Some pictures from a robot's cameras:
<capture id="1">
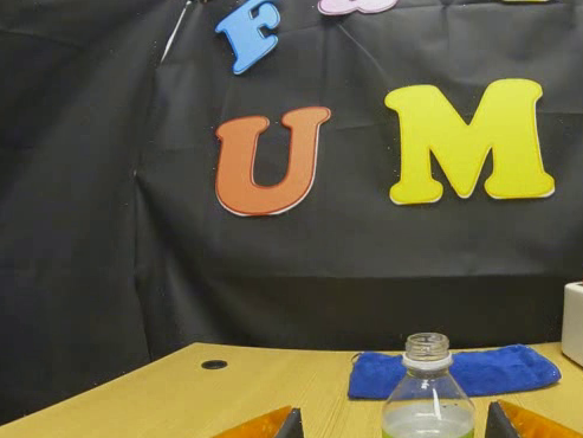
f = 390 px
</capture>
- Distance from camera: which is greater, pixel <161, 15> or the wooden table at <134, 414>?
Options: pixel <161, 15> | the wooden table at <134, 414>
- pixel <161, 15>
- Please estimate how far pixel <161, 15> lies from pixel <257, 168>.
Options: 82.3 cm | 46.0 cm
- 82.3 cm
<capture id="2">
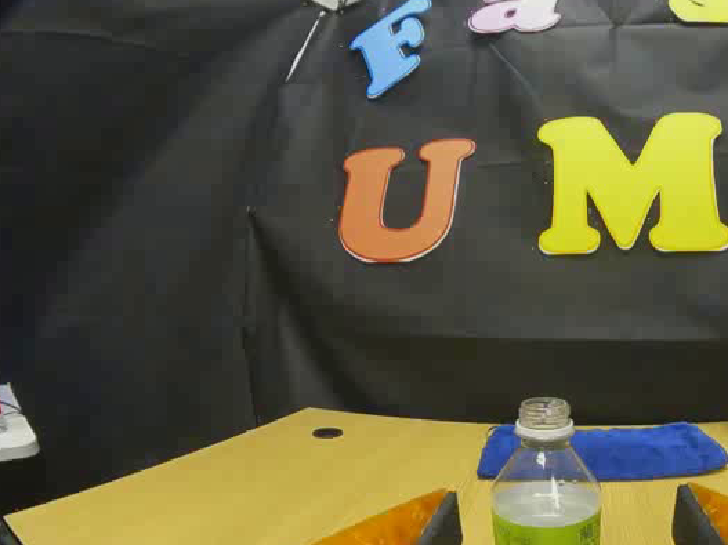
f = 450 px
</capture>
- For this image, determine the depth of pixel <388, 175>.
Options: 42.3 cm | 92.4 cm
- 92.4 cm
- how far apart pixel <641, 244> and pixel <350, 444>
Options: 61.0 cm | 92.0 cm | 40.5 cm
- 61.0 cm
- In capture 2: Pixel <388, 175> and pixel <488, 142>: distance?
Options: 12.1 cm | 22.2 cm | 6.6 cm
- 22.2 cm
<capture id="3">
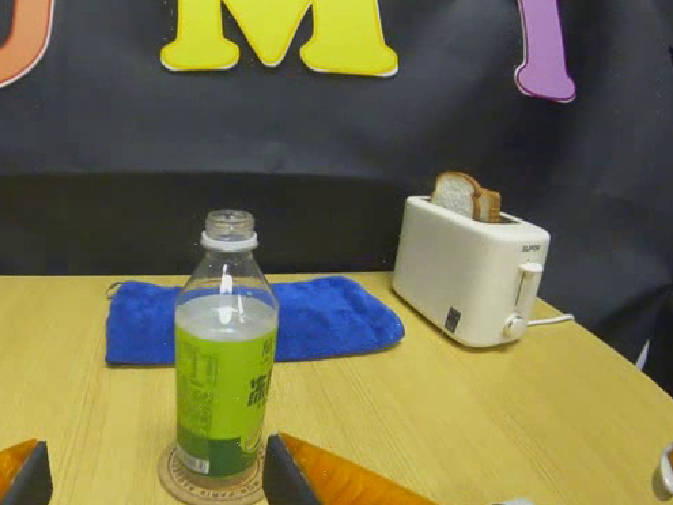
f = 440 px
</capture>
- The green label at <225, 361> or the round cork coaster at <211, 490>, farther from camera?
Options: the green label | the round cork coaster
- the round cork coaster
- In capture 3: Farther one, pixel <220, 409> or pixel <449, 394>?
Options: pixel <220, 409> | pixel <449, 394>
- pixel <449, 394>
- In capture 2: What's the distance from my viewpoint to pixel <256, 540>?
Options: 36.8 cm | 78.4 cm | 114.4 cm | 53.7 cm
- 36.8 cm
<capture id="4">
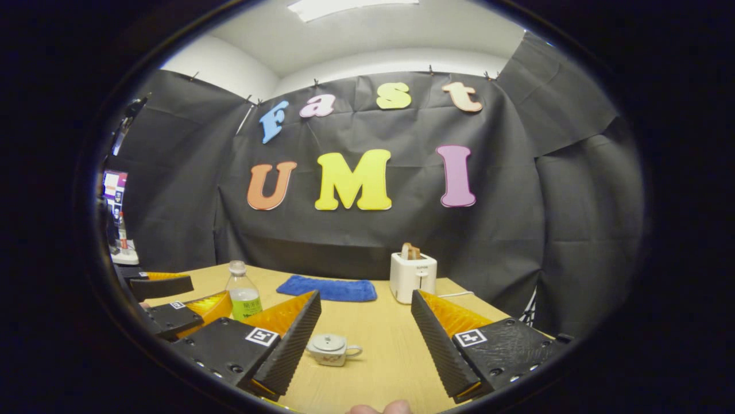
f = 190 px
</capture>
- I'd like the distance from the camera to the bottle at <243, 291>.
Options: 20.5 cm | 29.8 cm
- 20.5 cm
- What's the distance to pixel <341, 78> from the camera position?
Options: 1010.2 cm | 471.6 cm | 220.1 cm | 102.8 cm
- 102.8 cm
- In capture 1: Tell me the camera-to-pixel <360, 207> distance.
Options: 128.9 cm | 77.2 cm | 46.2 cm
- 77.2 cm
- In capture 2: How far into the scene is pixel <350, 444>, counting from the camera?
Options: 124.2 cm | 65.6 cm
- 65.6 cm
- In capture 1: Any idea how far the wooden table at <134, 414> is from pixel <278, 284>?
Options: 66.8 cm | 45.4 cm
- 45.4 cm
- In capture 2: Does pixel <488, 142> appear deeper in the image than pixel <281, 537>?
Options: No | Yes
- Yes
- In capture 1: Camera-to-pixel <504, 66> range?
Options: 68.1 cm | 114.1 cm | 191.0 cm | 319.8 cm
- 68.1 cm
